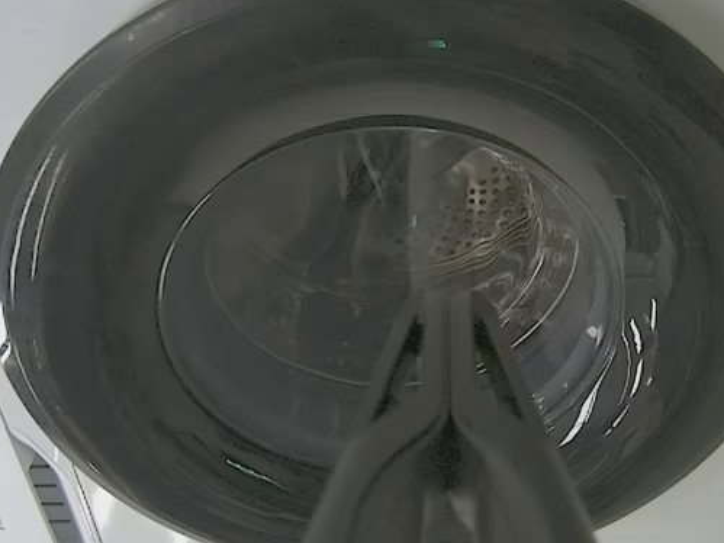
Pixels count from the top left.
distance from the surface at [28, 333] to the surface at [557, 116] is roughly 30cm
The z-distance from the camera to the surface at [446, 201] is 45cm.
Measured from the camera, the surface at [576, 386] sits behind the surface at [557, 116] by 14cm.
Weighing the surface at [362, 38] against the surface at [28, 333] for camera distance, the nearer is the surface at [362, 38].
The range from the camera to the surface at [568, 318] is 47cm.
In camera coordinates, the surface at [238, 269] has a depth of 46cm.
